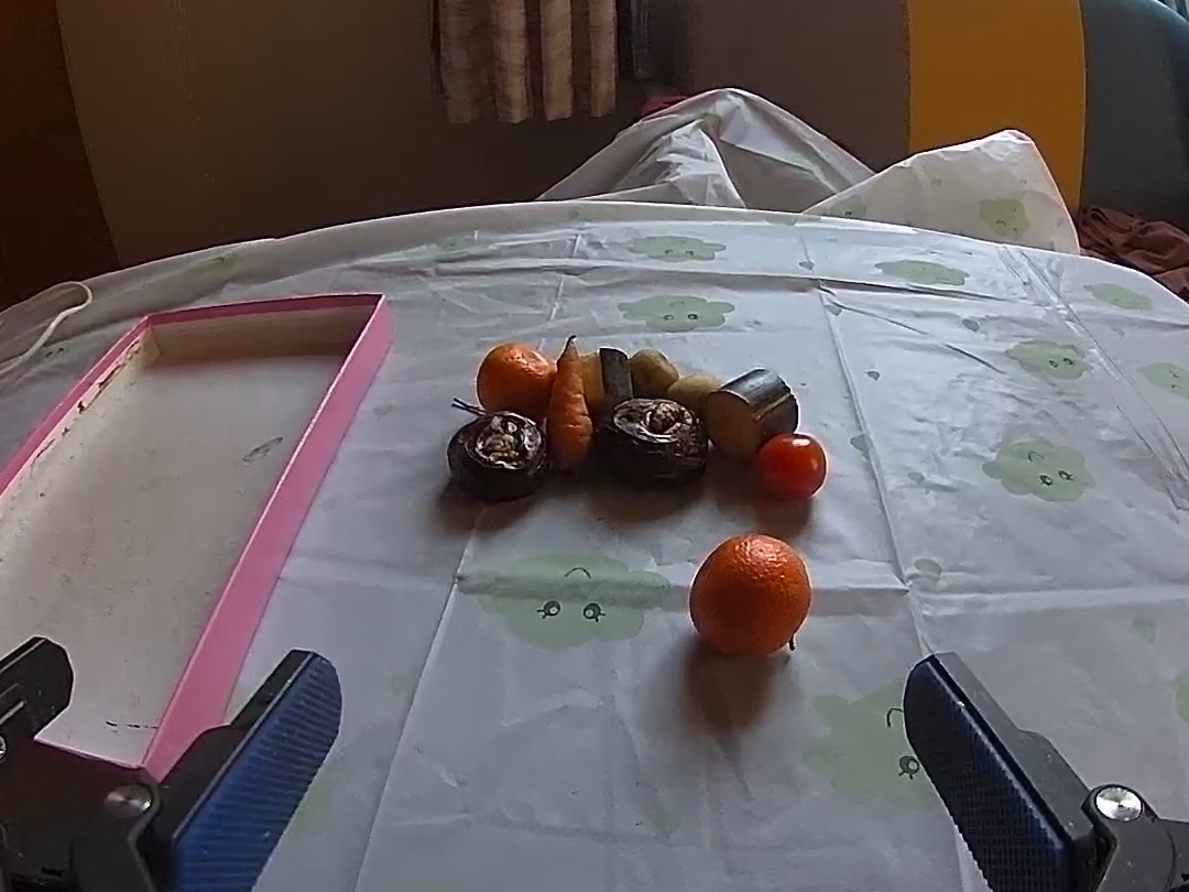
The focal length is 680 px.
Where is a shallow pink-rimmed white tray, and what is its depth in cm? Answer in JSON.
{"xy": [140, 525], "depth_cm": 25.9}
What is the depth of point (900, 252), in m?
0.468
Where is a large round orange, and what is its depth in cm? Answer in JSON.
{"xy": [751, 585], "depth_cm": 19.9}
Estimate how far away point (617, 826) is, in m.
0.169
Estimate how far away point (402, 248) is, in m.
0.484
